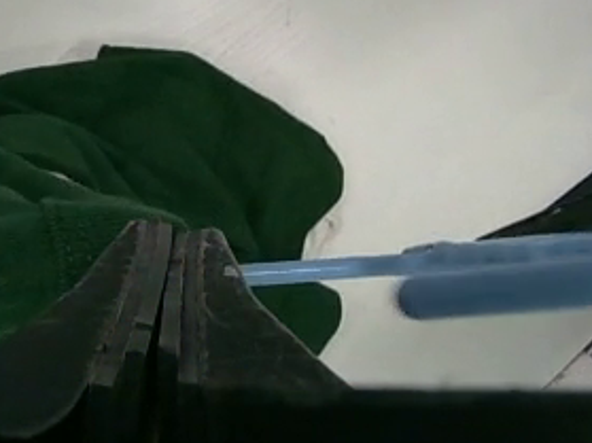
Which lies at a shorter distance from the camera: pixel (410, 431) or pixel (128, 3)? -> Pixel (410, 431)
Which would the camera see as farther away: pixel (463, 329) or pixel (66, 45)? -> Pixel (463, 329)
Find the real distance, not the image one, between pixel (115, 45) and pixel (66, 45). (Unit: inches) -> 1.1 inches
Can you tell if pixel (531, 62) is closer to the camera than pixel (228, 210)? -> No
